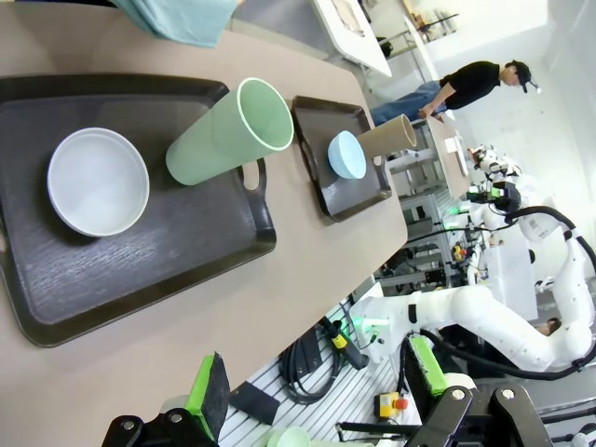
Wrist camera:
Seen from the camera, point (265,259) lies at a depth of 62.3 centimetres.
From point (45,126) to point (120,381) it is 30.8 centimetres.
Point (88,78) and point (580,162) are 454.2 centimetres apart.
